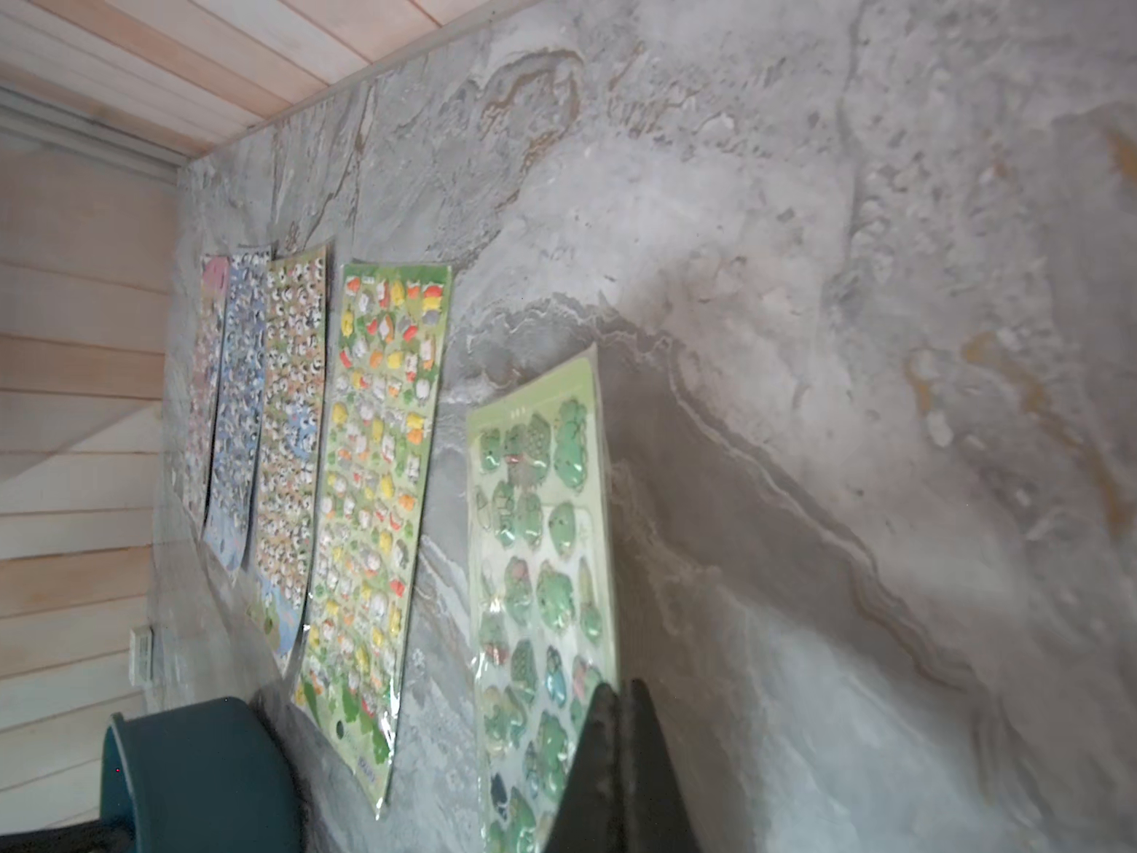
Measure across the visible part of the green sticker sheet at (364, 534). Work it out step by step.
True size ≈ 23.0 cm
Opposite edges: (338, 751), (397, 266)
Apparent size = √((397 - 338)² + (751 - 266)²) = 489 px
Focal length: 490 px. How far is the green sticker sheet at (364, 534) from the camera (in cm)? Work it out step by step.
Distance = focal length · true size / apparent size = 490 · 23.0 / 489 = 23.0 cm
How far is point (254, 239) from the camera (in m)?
0.381
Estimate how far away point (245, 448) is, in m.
0.375
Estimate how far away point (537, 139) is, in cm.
16.5
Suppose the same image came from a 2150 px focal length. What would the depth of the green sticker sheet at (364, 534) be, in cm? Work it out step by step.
Distance = focal length · true size / apparent size = 2150 · 23.0 / 489 = 101.1 cm
